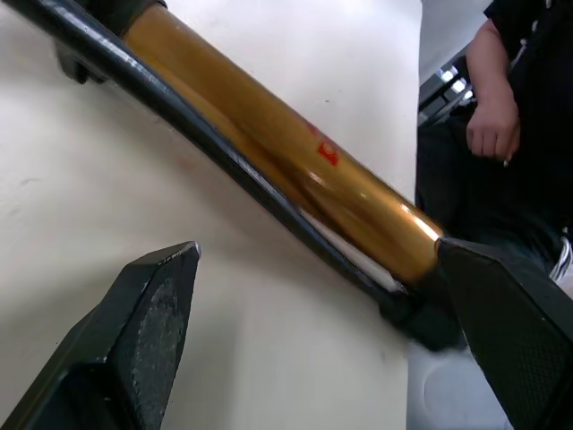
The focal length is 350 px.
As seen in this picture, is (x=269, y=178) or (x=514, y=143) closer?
(x=269, y=178)

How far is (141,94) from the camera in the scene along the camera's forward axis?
0.295ft

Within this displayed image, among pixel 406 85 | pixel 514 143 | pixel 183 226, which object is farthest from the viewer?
pixel 514 143

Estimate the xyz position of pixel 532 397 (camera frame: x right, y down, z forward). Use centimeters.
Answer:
(4.6, 3.3, 6.4)

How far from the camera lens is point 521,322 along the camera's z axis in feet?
0.217

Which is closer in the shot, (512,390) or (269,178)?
(512,390)

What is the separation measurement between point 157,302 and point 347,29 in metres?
0.308

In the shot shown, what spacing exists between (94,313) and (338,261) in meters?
0.083

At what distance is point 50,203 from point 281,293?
7.7 cm

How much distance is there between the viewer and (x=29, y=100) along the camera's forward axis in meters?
0.108

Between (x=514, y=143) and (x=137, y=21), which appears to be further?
(x=514, y=143)

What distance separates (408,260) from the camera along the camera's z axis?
4.77 inches

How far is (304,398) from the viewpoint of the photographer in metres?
0.113

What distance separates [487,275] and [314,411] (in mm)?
70

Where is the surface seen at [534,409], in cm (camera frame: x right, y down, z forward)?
(4.6, 3.6, 6.3)

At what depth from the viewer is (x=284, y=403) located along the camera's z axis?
0.108 m

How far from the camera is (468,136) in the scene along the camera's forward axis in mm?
644

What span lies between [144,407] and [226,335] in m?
0.044

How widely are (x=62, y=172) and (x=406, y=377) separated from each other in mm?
146

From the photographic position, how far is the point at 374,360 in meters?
0.137

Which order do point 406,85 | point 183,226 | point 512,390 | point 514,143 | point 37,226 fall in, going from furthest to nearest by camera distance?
1. point 514,143
2. point 406,85
3. point 183,226
4. point 37,226
5. point 512,390

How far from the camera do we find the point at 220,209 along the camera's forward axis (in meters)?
0.129

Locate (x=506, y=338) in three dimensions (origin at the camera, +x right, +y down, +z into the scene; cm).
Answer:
(4.6, 2.5, 7.1)
